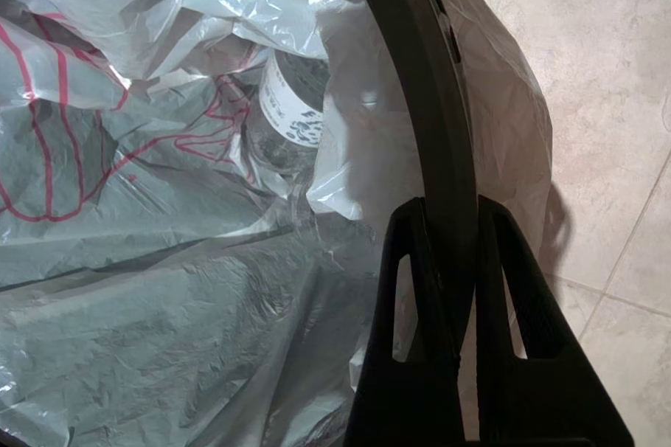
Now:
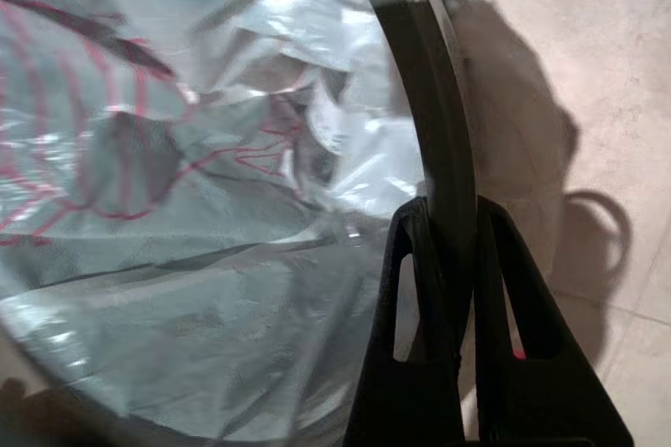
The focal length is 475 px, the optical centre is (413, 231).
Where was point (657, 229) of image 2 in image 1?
[633, 213]
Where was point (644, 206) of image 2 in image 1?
[623, 190]
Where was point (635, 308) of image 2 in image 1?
[605, 289]
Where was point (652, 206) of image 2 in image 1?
[630, 190]
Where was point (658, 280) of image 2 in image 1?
[629, 262]
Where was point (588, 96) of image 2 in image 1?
[579, 76]
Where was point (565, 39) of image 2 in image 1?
[562, 15]
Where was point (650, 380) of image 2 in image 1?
[613, 357]
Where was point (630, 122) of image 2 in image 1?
[617, 105]
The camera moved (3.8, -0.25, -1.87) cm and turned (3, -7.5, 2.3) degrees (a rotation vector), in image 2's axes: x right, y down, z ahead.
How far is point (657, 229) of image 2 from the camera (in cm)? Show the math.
In image 1: (633, 213)
Lens distortion: small
Corrected for the turn = (633, 213) rotated by (-3, 7.5, -2.3) degrees = (713, 227)
Disparity in x = 713 - 657 = 56 px
Pixels from centre = 713 - 413 = 300 px
Depth = (focal length * move right - pixels from centre * move ahead) / disparity = (475 * 3.8 - 300 * (-1.87)) / 56 = (1805 - (-561)) / 56 = 2366 / 56 = 42.2 cm
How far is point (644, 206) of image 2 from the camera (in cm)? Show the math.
In image 1: (623, 190)
Lens distortion: small
Corrected for the turn = (623, 190) rotated by (-3, 7.5, -2.3) degrees = (700, 203)
Disparity in x = 700 - 644 = 56 px
Pixels from centre = 700 - 413 = 287 px
Depth = (focal length * move right - pixels from centre * move ahead) / disparity = (475 * 3.8 - 287 * (-1.87)) / 56 = (1805 - (-536.69)) / 56 = 2341.69 / 56 = 41.8 cm
